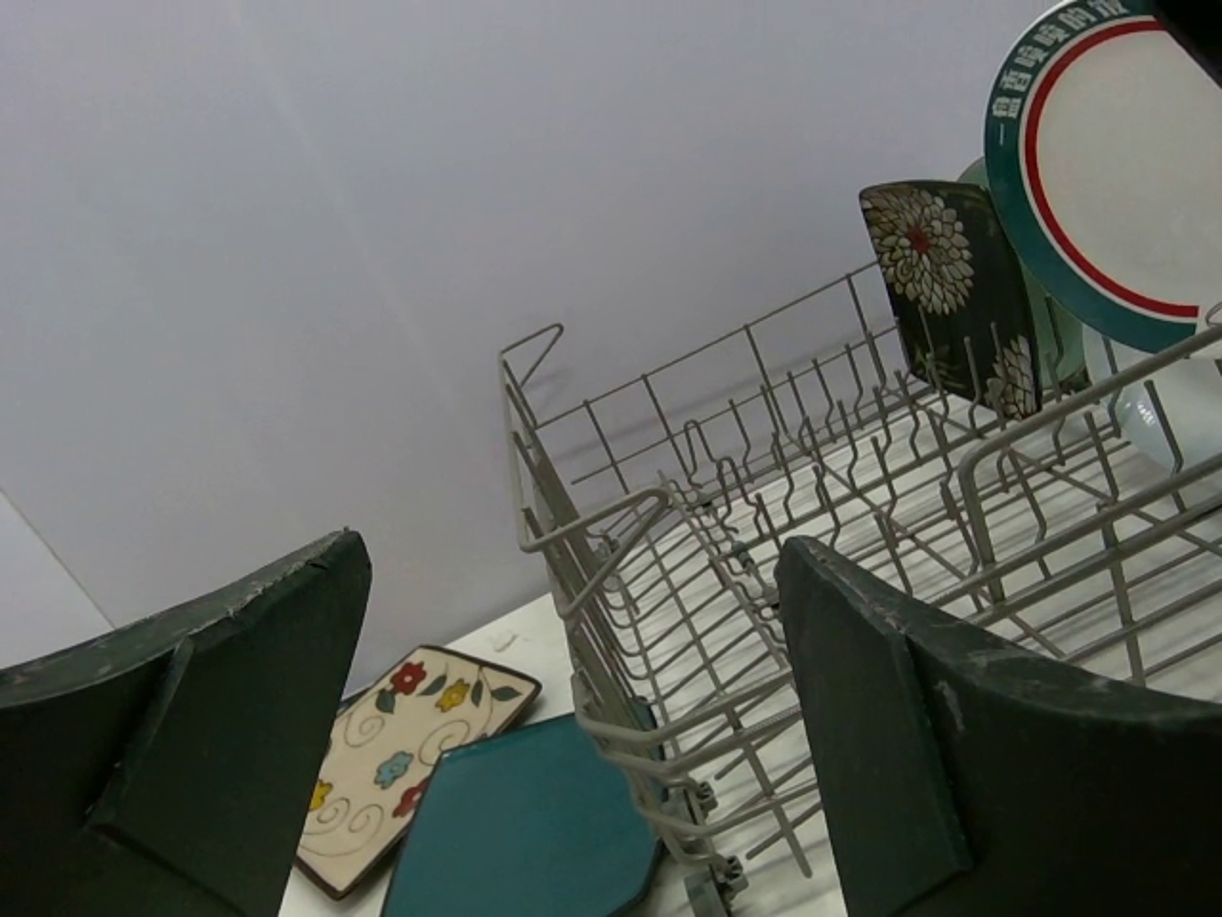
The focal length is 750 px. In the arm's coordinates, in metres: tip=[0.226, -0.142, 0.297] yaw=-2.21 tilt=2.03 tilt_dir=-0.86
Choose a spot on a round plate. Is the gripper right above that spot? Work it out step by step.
Round plate: at (1104, 115)
Spot straight below the gripper: below the image
Error right in the image ~ 0.291 m
Error up in the image ~ 0.308 m
Image right, in the arm's axes = (cos(yaw), sin(yaw)) = (cos(-2.21), sin(-2.21)) = (-0.597, -0.803)
Image up, in the arm's axes = (-sin(yaw), cos(yaw)) = (0.803, -0.597)
Move = error right * image right + error up * image up = 0.291 * (-0.597, -0.803) + 0.308 * (0.803, -0.597) = (0.074, -0.418) m
Target = tip + move = (0.226, -0.142) + (0.074, -0.418) = (0.300, -0.560) m
Length of the move = sqrt(0.074**2 + (-0.418)**2) = 0.424 m
Lined up (within 0.02 m)? 0.424 >= 0.02, so no
